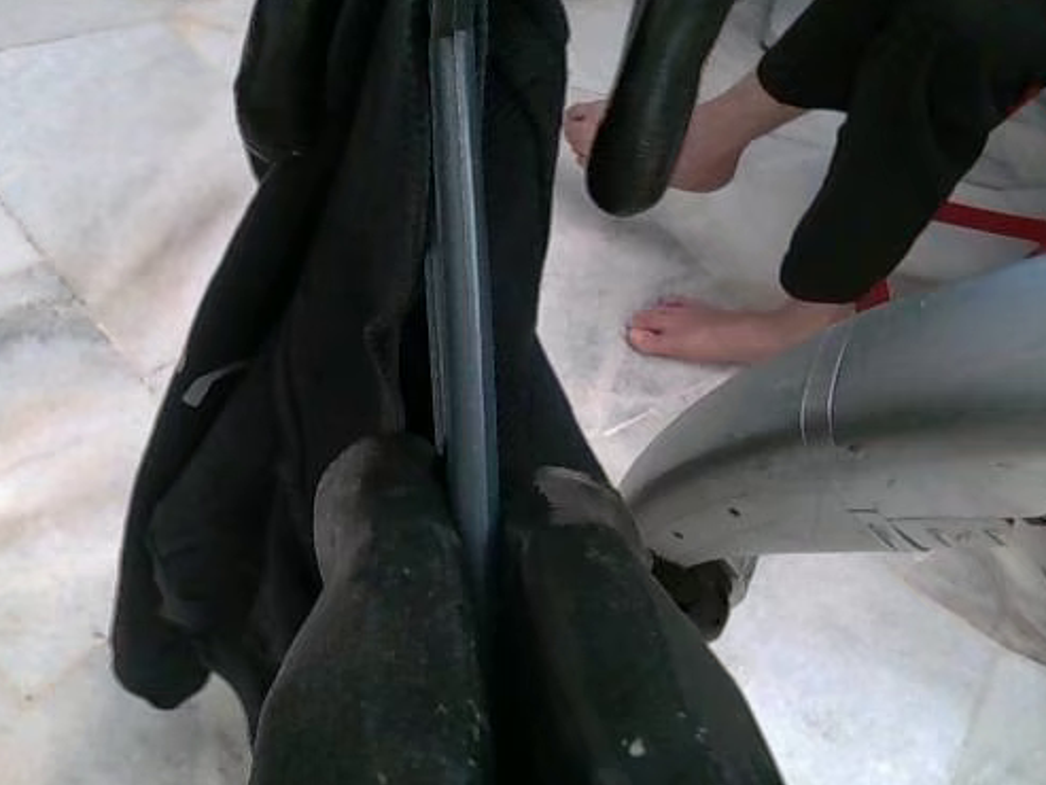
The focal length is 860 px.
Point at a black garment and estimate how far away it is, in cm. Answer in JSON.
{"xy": [930, 37], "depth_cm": 71.7}
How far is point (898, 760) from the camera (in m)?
0.850
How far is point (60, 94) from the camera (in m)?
1.080
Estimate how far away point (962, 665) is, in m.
0.904
